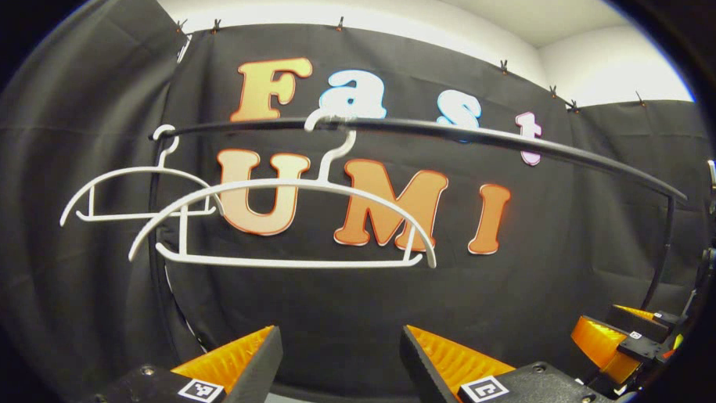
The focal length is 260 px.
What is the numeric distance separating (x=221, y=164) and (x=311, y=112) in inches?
14.63

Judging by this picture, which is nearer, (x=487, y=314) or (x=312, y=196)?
(x=312, y=196)

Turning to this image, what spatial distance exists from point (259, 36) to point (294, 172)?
0.70 meters

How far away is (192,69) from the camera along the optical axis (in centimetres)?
71.8

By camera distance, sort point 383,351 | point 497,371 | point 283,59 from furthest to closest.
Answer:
1. point 383,351
2. point 283,59
3. point 497,371

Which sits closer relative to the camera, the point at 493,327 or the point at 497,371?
the point at 497,371

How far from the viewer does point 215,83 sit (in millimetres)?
739

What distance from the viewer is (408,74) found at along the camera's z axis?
0.84 metres

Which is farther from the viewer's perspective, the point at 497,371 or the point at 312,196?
the point at 312,196

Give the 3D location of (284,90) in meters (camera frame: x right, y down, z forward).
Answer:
(-0.253, -0.451, 0.780)

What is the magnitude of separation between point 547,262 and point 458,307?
0.57 metres

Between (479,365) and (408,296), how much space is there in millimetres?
883

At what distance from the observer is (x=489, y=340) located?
94.6 cm

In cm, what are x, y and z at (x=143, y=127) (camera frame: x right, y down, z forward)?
(-79.3, -33.5, 64.1)

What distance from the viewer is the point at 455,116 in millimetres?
854

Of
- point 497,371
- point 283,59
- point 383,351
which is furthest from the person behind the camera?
point 383,351

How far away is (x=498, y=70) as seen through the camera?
898mm

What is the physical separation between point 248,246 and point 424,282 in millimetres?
672

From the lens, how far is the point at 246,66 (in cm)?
75.4

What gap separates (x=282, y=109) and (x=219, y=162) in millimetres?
301

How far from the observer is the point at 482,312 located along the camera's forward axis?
0.93 meters

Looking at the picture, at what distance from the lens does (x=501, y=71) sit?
0.90m

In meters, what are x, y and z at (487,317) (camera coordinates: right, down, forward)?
(0.615, 0.596, 0.934)
